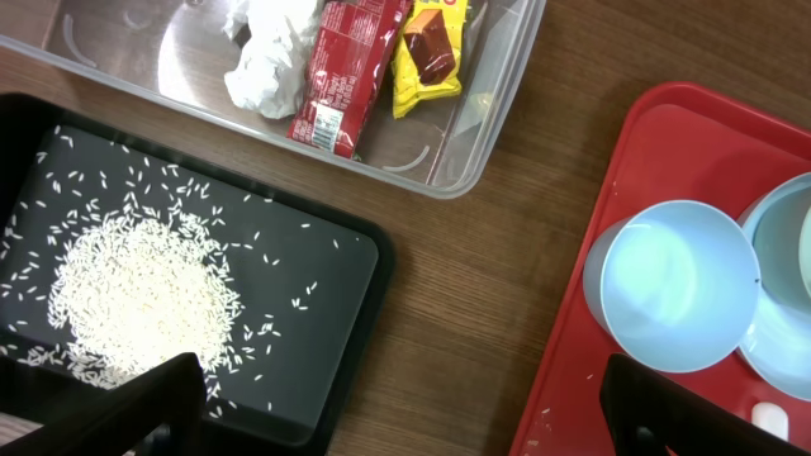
From the end effector fingertips to the white tissue located at x=266, y=82 it is 21 centimeters.
From the end effector fingertips to the black tray located at x=43, y=393 it is 32 centimeters.
From the end effector fingertips to the red tray located at x=705, y=151 it is 35 centimeters.
